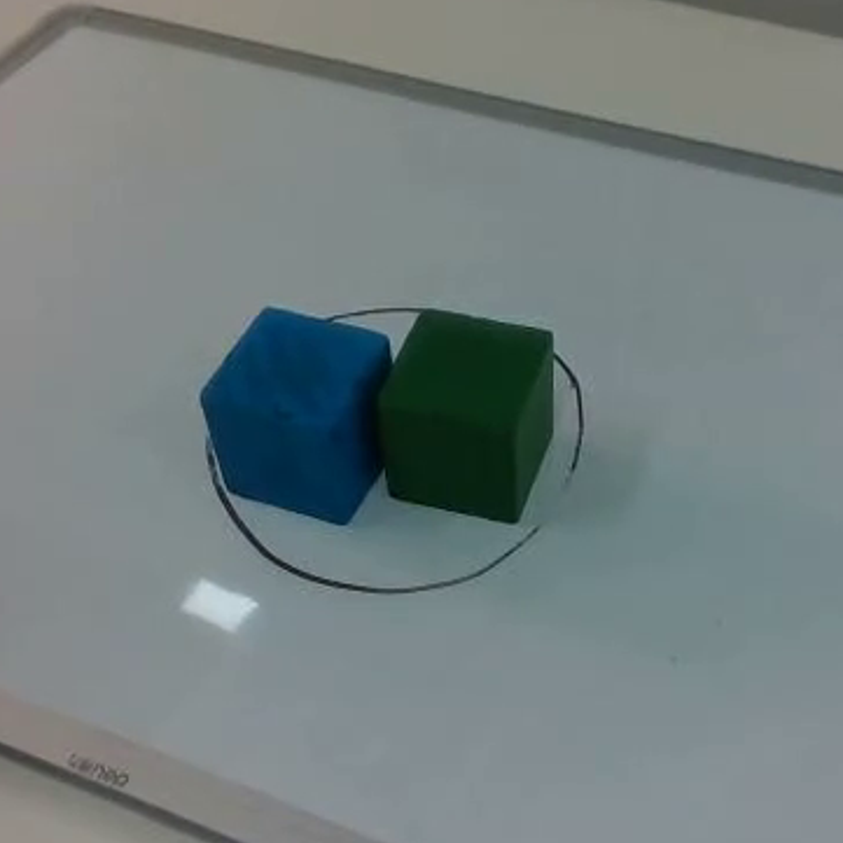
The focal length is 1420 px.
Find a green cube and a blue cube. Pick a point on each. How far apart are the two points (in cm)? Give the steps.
Green cube: pixel (465, 398), depth ≈ 46.7 cm
Blue cube: pixel (288, 402), depth ≈ 47.2 cm
Gap across the image ≈ 5.9 cm
Depth gap = 47.2 − 46.7 = 0.5 cm
Distance = √(gap across the image² + depth gap²) = √(5.9² + 0.5²) = 5.9 cm
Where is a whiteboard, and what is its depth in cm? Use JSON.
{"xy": [806, 643], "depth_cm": 46.2}
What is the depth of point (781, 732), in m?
0.44
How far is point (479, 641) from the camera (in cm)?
46.9
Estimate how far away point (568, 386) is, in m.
0.55
